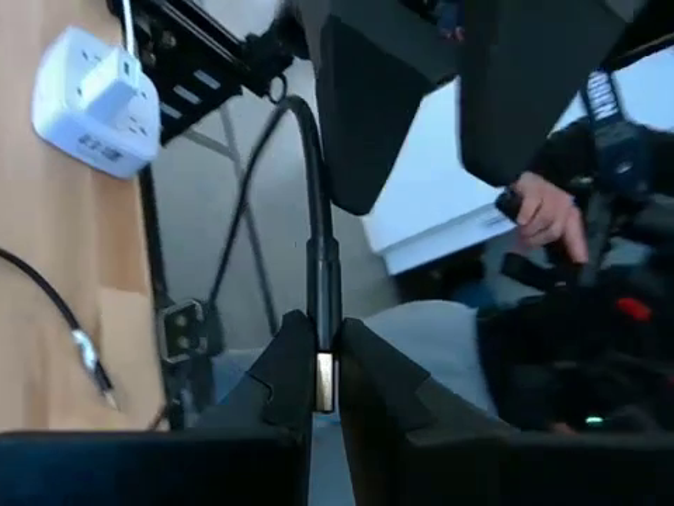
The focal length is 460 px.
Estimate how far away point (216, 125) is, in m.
2.217
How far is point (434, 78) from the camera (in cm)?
14.3
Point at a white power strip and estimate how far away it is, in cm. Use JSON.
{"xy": [94, 107], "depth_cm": 36.5}
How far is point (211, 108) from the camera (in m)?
0.732
